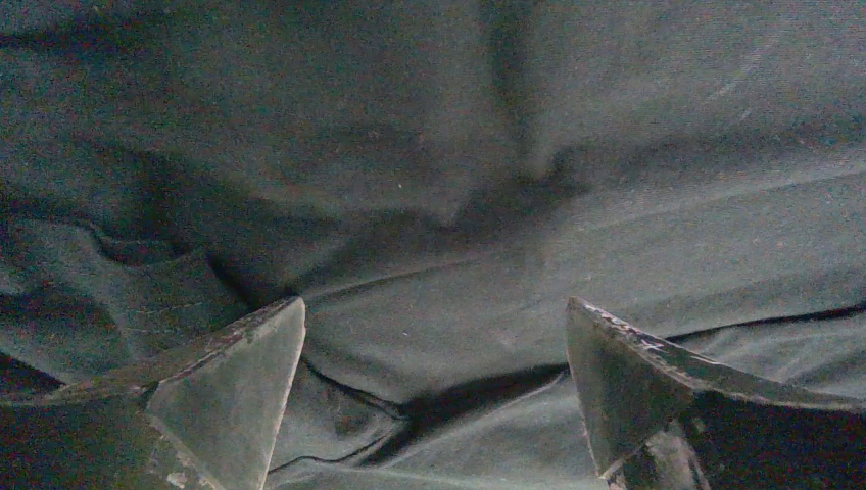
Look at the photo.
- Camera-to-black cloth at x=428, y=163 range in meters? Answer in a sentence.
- The black cloth at x=428, y=163 has a depth from the camera of 0.133 m.
